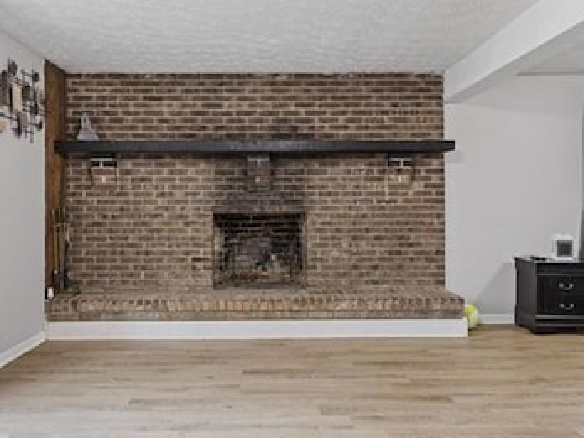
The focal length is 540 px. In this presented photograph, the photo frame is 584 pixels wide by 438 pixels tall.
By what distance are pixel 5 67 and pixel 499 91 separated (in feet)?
13.9

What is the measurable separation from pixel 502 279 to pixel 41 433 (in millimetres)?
4146

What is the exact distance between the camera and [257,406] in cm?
294

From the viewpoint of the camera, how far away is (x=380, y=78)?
498 cm

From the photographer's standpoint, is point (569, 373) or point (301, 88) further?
point (301, 88)

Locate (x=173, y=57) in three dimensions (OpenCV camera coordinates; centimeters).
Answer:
(-96, -131, 428)

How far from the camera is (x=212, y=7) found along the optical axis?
3.19 metres

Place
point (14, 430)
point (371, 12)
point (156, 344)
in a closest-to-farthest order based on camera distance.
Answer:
point (14, 430), point (371, 12), point (156, 344)

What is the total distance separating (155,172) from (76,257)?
106cm

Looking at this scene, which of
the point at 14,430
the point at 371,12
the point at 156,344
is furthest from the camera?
the point at 156,344

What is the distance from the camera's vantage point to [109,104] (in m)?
4.80

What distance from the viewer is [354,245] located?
499 centimetres

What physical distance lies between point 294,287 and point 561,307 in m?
2.28

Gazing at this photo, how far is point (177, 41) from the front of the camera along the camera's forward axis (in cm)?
384

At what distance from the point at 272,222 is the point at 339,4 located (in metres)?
2.36

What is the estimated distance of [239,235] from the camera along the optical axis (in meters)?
5.10

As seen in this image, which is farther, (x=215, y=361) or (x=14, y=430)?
(x=215, y=361)

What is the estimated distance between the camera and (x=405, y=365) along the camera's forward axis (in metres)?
3.77

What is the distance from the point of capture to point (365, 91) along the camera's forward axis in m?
4.96

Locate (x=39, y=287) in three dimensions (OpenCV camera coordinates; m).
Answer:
(-2.03, 0.55, 4.24)

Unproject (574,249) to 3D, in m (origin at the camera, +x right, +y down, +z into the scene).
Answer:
(2.60, 0.27, 5.11)

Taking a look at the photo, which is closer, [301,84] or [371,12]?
[371,12]

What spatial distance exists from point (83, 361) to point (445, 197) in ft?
11.2
